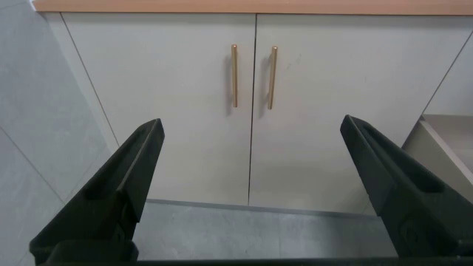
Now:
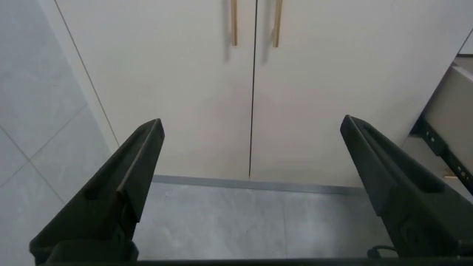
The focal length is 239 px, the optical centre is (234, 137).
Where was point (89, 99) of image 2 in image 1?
[106, 140]
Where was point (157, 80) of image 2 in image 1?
[168, 128]
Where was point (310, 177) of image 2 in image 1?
[302, 204]
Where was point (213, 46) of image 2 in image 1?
[216, 104]
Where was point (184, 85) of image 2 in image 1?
[191, 132]
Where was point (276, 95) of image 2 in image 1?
[271, 141]
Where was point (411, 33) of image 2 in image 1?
[383, 98]
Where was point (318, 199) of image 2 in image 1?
[311, 220]
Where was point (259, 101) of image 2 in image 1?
[256, 145]
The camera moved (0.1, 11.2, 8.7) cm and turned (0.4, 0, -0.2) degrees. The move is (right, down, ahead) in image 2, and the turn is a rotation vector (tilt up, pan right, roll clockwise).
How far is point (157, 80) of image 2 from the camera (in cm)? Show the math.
Same point in image 1: (168, 128)
Lens distortion: small
Corrected for the turn = (168, 128) rotated by (-0.4, 0, 0.2) degrees = (168, 129)
Parallax in y = 129 - 80 = 49 px
Pixels from centre = 129 - 137 = -8 px
Depth = (focal length * move down - pixels from centre * move ahead) / parallax = (239 * 11.2 - (-8) * 8.7) / 49 = (2676.8 - (-69.6)) / 49 = 2746.4 / 49 = 56.0 cm
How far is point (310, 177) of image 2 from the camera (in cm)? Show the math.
Same point in image 1: (302, 204)
Lens distortion: small
Corrected for the turn = (302, 204) rotated by (-0.4, 0, 0.2) degrees = (302, 206)
Parallax in y = 206 - 177 = 29 px
Pixels from centre = 206 - 137 = 69 px
Depth = (focal length * move down - pixels from centre * move ahead) / parallax = (239 * 11.2 - 69 * 8.7) / 29 = (2676.8 - 600.3) / 29 = 2076.5 / 29 = 71.6 cm
